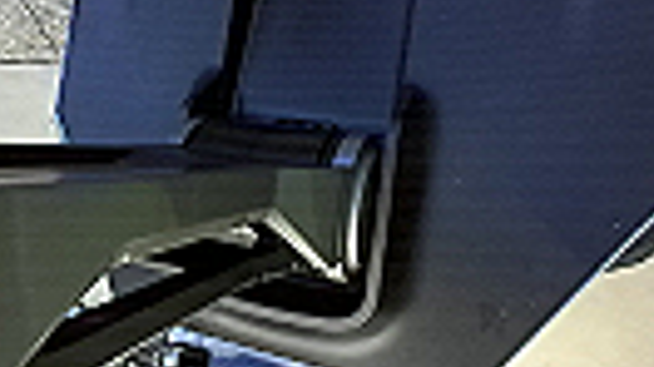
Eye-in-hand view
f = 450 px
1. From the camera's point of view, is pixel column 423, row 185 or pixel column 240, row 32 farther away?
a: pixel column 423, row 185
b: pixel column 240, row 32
b: pixel column 240, row 32
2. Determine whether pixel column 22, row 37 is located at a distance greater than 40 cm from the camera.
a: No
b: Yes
b: Yes
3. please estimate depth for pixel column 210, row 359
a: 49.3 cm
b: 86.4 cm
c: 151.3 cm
a: 49.3 cm
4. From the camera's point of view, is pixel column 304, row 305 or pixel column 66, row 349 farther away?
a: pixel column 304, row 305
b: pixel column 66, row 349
a: pixel column 304, row 305
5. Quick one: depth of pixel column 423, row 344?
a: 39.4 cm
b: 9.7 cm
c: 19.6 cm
a: 39.4 cm
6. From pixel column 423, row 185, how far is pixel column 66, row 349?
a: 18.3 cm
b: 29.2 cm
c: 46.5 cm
b: 29.2 cm
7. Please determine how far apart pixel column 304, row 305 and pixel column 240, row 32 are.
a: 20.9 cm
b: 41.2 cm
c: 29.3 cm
c: 29.3 cm
